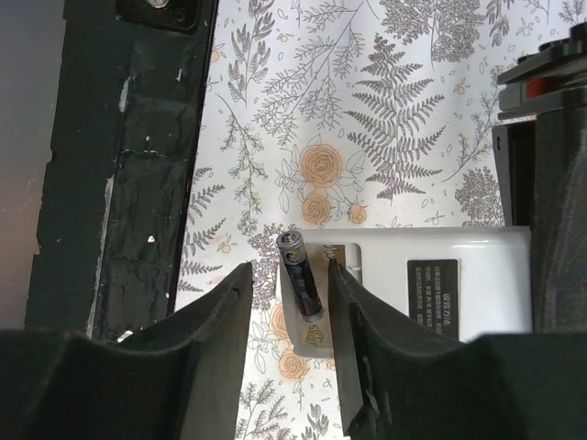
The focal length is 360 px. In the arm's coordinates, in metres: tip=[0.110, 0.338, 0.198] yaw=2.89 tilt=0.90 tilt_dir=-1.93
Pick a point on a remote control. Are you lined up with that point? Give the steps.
Remote control: at (431, 280)
Where the gripper would land if it went straight down: (290, 270)
Error right in the picture ≈ 0.047 m
Error up in the picture ≈ -0.001 m
Picture right, in the arm's axes = (cos(yaw), sin(yaw)) = (cos(2.89), sin(2.89)) = (-0.969, 0.249)
Picture up, in the arm's axes = (-sin(yaw), cos(yaw)) = (-0.249, -0.969)
Move = error right · picture right + error up · picture up = 0.047 · (-0.969, 0.249) + (-0.001) · (-0.249, -0.969) = (-0.045, 0.013) m
Target = tip + move = (0.110, 0.338) + (-0.045, 0.013) = (0.065, 0.351) m
Distance to move = √((-0.045)² + 0.013²) = 0.047 m
Lined up (within 0.02 m)? 0.047 ≥ 0.02, so no
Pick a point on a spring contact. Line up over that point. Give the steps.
Spring contact: at (337, 256)
Where the gripper would land if it went straight down: (290, 270)
Error right in the picture ≈ 0.016 m
Error up in the picture ≈ 0.006 m
Picture right, in the arm's axes = (cos(yaw), sin(yaw)) = (cos(2.89), sin(2.89)) = (-0.969, 0.249)
Picture up, in the arm's axes = (-sin(yaw), cos(yaw)) = (-0.249, -0.969)
Move = error right · picture right + error up · picture up = 0.016 · (-0.969, 0.249) + 0.006 · (-0.249, -0.969) = (-0.017, -0.002) m
Target = tip + move = (0.110, 0.338) + (-0.017, -0.002) = (0.093, 0.336) m
Distance to move = √((-0.017)² + (-0.002)²) = 0.017 m
Lined up before the move (within 0.02 m)? 0.017 < 0.02, so yes
